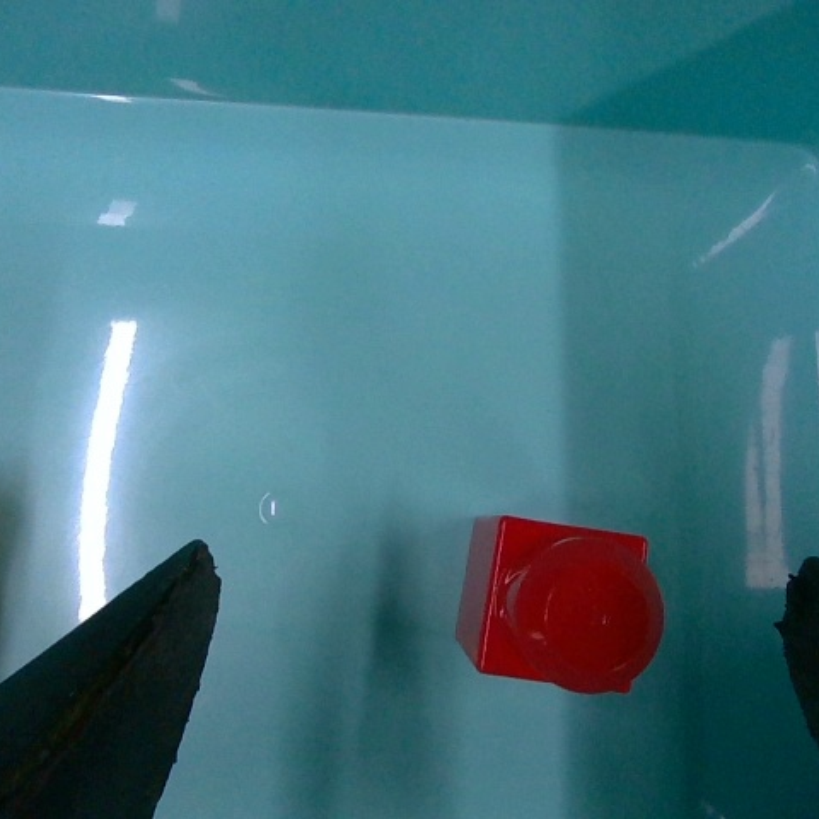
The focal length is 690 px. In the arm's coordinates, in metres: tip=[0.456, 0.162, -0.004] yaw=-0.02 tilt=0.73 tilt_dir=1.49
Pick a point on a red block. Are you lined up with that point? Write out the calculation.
Red block: at (562, 603)
Going straight down, the gripper lands at: (467, 576)
Gap right in the picture ~ 0.014 m
Gap up in the picture ~ -0.004 m
Picture right, in the arm's axes = (cos(yaw), sin(yaw)) = (cos(-0.02), sin(-0.02)) = (1.000, -0.020)
Picture up, in the arm's axes = (-sin(yaw), cos(yaw)) = (0.020, 1.000)
Move = gap right * picture right + gap up * picture up = 0.014 * (1.000, -0.020) + (-0.004) * (0.020, 1.000) = (0.014, -0.004) m
Goal = tip + move = (0.456, 0.162) + (0.014, -0.004) = (0.470, 0.158) m
Distance to move = sqrt(0.014**2 + (-0.004)**2) = 0.015 m
Lined up (within 0.02 m)? 0.015 < 0.02, so yes
